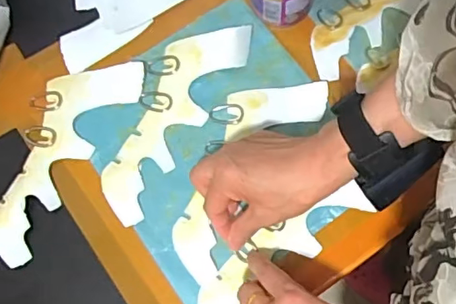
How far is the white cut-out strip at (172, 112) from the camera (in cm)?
49.7
